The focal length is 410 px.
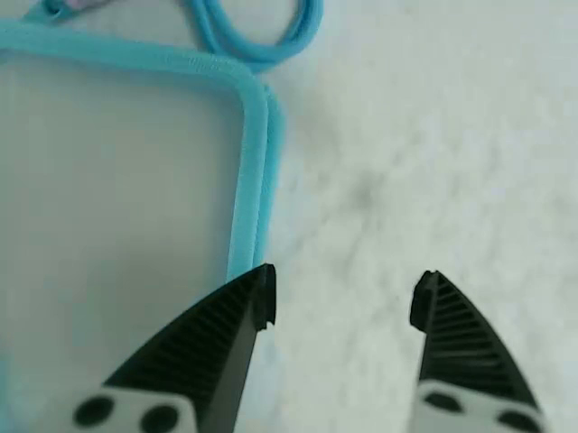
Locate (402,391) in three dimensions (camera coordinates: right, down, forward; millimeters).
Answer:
(51, 86, 202)

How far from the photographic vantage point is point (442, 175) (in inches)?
7.14

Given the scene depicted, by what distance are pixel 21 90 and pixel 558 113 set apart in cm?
23.7

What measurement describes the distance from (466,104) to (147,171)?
0.145 metres

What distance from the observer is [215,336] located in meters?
0.100

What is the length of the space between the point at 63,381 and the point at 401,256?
0.183m

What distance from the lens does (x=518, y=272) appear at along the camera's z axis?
0.618ft

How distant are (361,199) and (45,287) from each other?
160 millimetres

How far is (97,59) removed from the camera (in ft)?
0.585

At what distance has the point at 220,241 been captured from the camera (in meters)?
0.192

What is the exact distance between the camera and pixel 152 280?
0.197 meters

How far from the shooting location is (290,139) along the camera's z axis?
0.595 feet

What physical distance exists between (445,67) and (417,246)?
0.260 ft

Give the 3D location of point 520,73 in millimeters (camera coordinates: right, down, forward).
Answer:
(94, -61, 172)

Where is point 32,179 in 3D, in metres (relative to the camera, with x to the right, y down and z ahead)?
(-0.124, -0.018, 0.190)

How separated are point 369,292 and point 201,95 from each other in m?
0.119

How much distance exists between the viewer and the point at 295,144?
0.596ft

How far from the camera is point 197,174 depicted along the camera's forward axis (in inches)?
7.34
